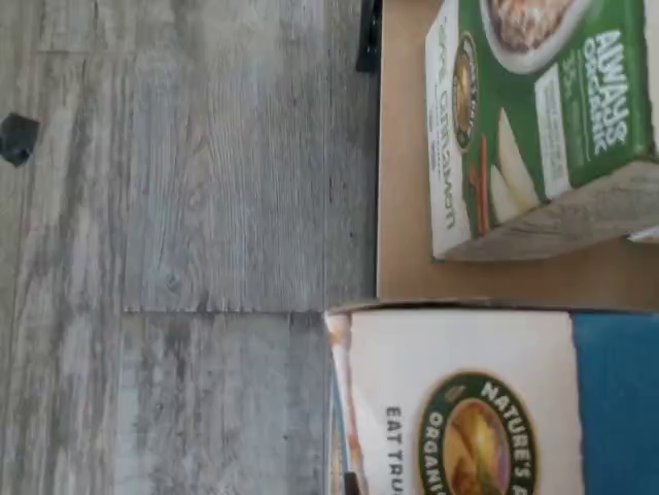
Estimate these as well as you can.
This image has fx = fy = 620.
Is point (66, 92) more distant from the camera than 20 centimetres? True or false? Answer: True.
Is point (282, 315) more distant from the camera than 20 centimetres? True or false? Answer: True.
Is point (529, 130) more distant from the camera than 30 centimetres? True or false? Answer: False.
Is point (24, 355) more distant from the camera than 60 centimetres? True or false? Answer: False.
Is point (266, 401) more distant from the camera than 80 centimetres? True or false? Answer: False.
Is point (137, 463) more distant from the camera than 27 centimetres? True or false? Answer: True.
